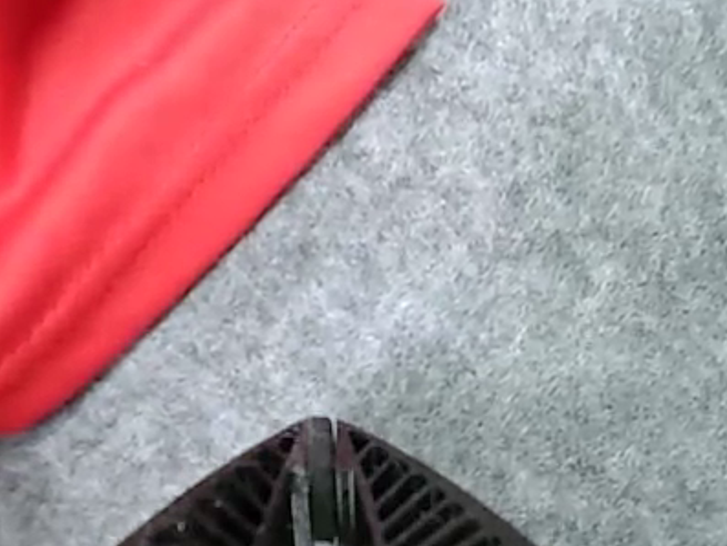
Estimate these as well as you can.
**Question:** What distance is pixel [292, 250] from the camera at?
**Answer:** 6.2 inches

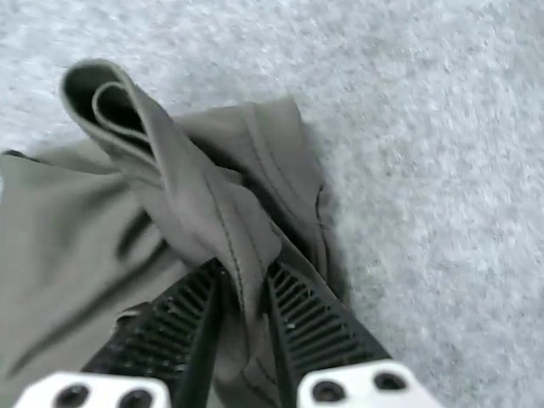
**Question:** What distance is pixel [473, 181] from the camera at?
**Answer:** 8.3 inches

